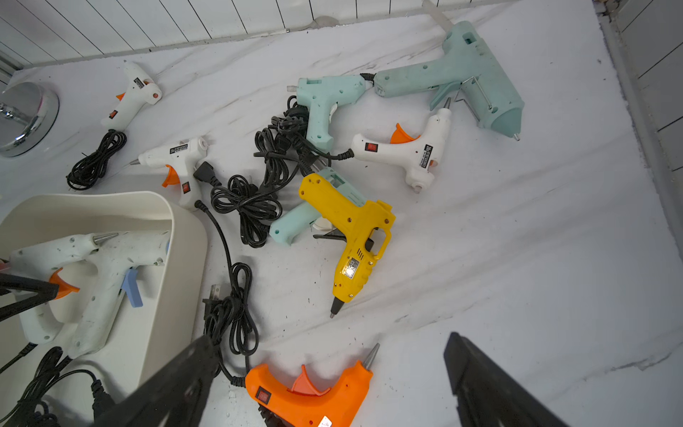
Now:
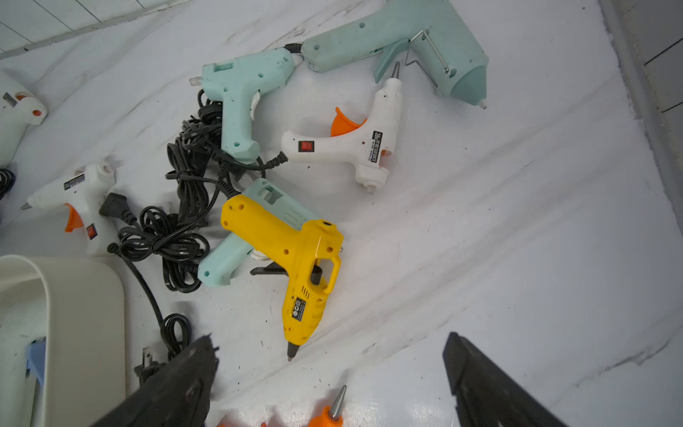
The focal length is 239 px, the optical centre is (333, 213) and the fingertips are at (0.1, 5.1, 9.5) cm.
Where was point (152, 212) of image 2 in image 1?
[238, 180]
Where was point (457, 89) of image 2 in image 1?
[497, 123]
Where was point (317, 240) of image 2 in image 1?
[377, 212]
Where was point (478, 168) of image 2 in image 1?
[508, 187]
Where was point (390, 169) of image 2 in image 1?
[435, 176]
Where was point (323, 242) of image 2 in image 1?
[382, 214]
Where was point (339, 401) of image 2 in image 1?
[371, 357]
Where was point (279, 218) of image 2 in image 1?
[344, 196]
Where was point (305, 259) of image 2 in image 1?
[364, 227]
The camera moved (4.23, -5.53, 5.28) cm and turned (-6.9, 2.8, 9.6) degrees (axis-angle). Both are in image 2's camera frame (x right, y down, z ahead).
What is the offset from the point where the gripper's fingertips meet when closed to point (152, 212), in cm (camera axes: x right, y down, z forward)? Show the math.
Same point in image 1: (238, 180)
Lens distortion: small
Corrected for the turn = (238, 180) rotated by (6.9, -2.8, -9.6) degrees = (215, 167)
Disparity in x = 215 − 152 = 63 px
Pixels from centre = 215 − 333 = -118 px
Depth = (focal length × move right − pixels from centre × move ahead) / disparity = (239 × 4.23 − (-118) × 5.28) / 63 = (1010.97 − (-623.04)) / 63 = 1634.01 / 63 = 25.9 cm
Right of the camera = (x − centre x) × depth / focal length = (152 − 333) × 25.9 / 239 = -19.6 cm
Down from the camera = (y − centre y) × depth / focal length = (212 − 213) × 25.9 / 239 = -0.1 cm
From the fingertips = (right, down, depth) − fingertips = (-19.6, -0.1, 25.9) − (0.1, 5.1, 9.5) = (-19.7, -5.2, 16.4) cm
Would the fingertips close on that exact spot? no
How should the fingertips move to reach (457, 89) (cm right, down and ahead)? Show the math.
Same point in image 1: (497, 123)
Lens distortion: small
Corrected for the turn = (497, 123) rotated by (6.9, -2.8, -9.6) degrees = (470, 65)
Disparity in y = 65 − 89 = -24 px
Pixels from centre = 65 − 213 = -148 px
Depth = (focal length × move down − pixels from centre × move ahead) / disparity = (239 × (-5.53) − (-148) × 5.28) / (-24) = (-1321.67 − (-781.44)) / (-24) = -540.23 / (-24) = 22.5 cm
Right of the camera ≈ 11.8 cm
Down from the camera ≈ -10.9 cm
From the fingertips = (right, down, depth) − fingertips = (11.8, -10.9, 22.5) − (0.1, 5.1, 9.5) = (11.7, -16.0, 13.0) cm
Would the fingertips close on that exact spot? no
